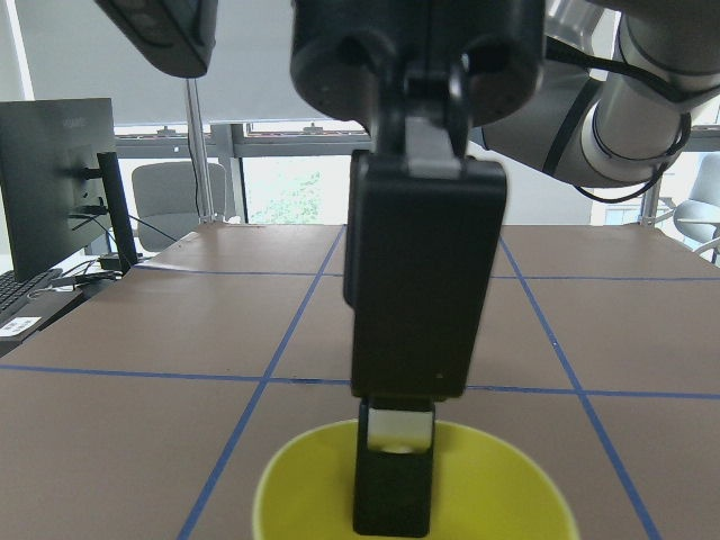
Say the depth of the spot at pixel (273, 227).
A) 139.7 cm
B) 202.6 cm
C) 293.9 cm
A) 139.7 cm
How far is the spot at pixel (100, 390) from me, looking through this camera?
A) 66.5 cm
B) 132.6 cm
A) 66.5 cm
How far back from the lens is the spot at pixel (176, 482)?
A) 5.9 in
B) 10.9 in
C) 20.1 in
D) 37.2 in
C) 20.1 in
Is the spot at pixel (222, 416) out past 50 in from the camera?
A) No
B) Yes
A) No
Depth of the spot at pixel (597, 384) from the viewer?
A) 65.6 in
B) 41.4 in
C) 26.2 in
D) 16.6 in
C) 26.2 in
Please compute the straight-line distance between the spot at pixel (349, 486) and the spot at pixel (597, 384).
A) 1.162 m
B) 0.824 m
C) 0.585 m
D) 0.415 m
C) 0.585 m
